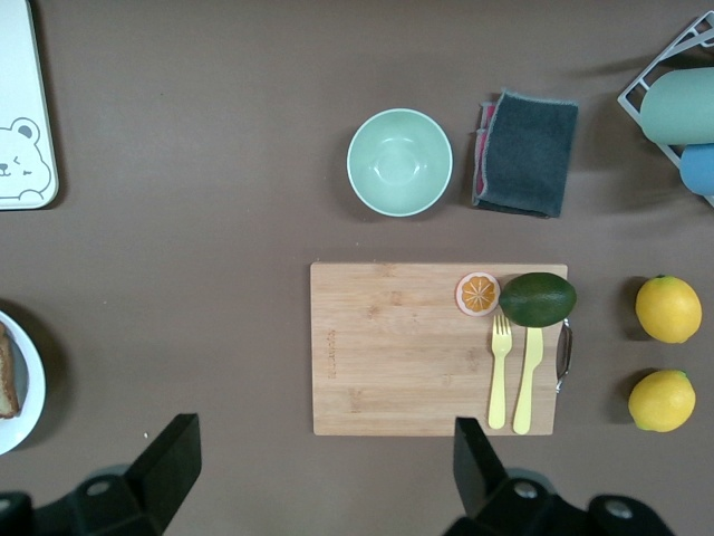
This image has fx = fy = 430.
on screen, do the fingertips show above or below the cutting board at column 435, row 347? Below.
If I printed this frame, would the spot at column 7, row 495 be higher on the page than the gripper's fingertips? No.
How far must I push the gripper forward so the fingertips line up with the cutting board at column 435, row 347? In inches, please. 15.7 inches.
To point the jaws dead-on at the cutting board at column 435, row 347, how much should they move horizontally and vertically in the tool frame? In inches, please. Right 4.5 inches and down 3.6 inches.
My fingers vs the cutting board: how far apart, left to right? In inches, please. Right 4.5 inches.
